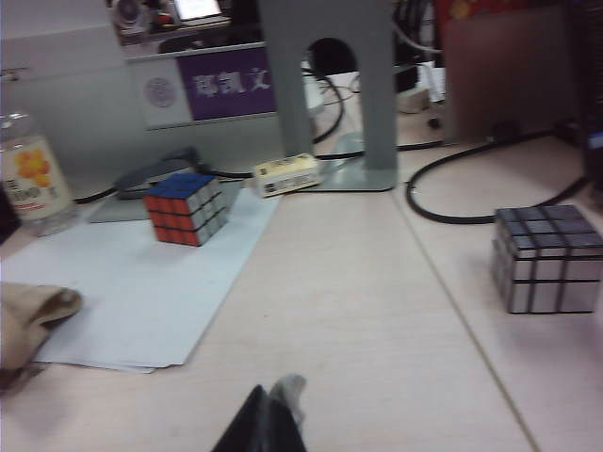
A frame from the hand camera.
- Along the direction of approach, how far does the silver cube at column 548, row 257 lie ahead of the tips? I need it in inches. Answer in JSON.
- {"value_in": 6.5}
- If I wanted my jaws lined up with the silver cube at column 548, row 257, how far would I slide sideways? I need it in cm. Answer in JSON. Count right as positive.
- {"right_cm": 16.1}
